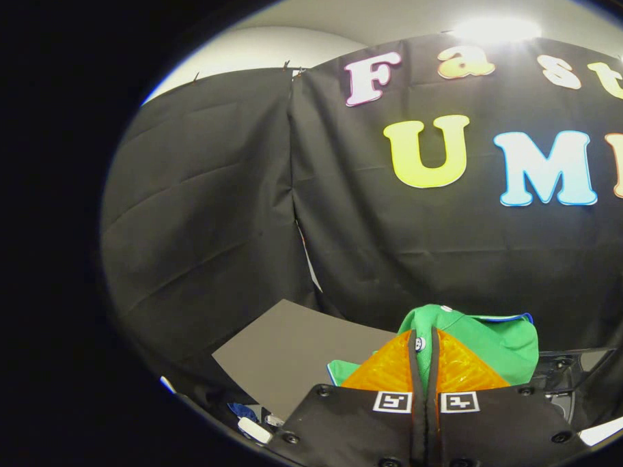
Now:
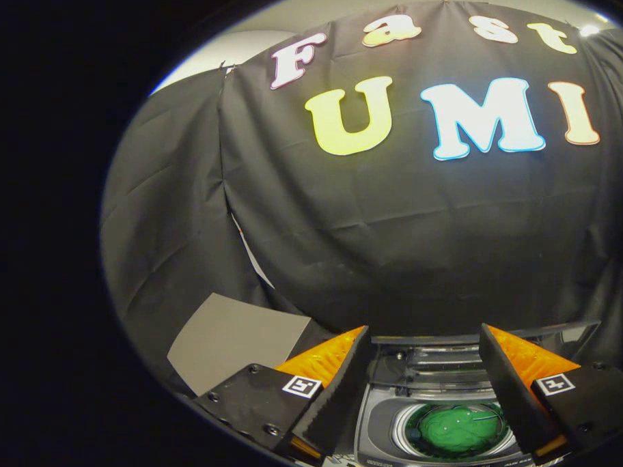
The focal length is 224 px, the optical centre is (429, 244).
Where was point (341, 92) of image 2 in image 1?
[420, 124]
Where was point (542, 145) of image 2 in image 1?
[594, 200]
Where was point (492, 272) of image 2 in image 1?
[533, 307]
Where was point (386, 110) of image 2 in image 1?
[462, 151]
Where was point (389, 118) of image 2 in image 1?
[464, 159]
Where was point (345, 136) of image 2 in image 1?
[422, 170]
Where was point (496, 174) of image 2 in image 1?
[552, 223]
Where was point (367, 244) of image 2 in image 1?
[427, 270]
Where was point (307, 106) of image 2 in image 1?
[385, 132]
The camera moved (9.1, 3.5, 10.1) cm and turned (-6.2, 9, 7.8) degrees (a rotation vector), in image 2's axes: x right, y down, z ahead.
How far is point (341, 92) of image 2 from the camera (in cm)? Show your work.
Same point in image 1: (420, 124)
Lens distortion: too large to triangulate
Estimated depth ≈ 55.9 cm
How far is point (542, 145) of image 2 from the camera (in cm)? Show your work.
Same point in image 1: (594, 200)
Lens distortion: too large to triangulate
Estimated depth ≈ 59.8 cm
